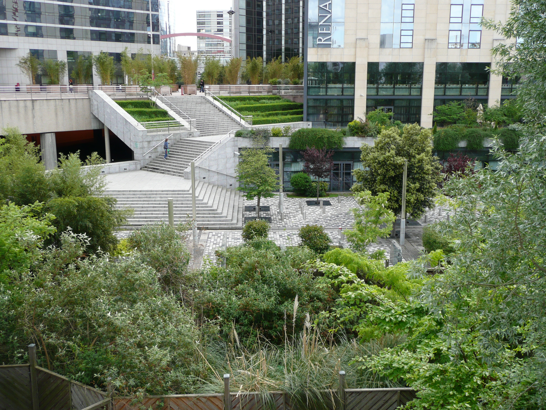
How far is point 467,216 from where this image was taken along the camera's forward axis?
625cm

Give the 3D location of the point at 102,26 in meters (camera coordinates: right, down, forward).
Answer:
(-19.02, -19.98, 53.19)

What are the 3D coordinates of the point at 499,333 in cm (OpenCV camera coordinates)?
(271, 154, 569)

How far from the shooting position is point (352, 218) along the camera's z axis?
85.0 ft

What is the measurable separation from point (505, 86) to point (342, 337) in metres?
32.2

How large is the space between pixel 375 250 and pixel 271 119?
2039 cm

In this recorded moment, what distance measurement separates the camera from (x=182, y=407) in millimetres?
7852

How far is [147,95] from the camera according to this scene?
4000 centimetres

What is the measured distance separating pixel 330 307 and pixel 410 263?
5.08m

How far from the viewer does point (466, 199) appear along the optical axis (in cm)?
638

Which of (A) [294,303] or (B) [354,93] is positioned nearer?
(A) [294,303]

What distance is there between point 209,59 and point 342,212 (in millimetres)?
33526

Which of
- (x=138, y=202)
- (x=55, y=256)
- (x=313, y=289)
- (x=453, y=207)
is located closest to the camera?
(x=453, y=207)

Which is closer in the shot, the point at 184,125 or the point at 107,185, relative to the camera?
the point at 107,185

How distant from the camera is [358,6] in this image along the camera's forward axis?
34.2 m

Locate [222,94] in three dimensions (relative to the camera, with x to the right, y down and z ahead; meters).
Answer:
(-4.86, -10.63, 45.66)

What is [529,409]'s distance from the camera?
20.3 feet

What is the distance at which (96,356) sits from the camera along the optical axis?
25.4 feet

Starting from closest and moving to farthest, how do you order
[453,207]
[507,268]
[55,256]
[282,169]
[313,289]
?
[507,268], [453,207], [55,256], [313,289], [282,169]

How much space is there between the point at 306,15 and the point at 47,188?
24140 millimetres

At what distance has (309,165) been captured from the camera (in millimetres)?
30453

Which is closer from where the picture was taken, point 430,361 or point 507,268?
point 507,268

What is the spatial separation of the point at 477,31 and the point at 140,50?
3233 centimetres
